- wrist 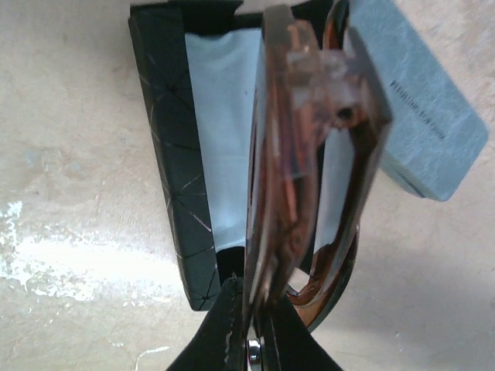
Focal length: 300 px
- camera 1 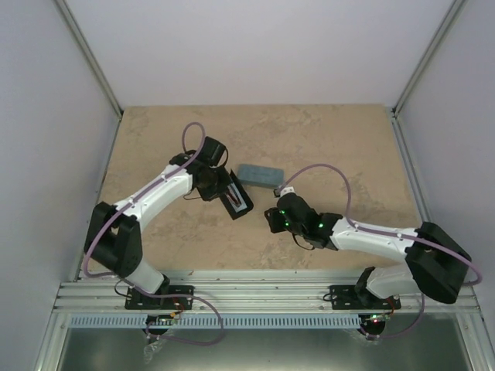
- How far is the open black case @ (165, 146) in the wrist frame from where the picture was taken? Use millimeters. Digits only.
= 145
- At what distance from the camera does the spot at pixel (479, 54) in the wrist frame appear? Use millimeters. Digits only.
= 246
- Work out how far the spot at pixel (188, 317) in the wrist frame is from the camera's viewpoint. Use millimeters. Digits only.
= 212
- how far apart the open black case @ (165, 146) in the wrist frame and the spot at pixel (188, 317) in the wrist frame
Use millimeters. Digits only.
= 130
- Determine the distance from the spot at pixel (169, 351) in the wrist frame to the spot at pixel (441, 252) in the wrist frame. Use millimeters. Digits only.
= 275
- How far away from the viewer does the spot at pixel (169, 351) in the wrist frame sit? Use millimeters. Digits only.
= 214
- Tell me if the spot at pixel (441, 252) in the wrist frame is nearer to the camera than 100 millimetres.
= Nope.
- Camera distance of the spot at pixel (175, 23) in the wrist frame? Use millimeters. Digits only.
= 131
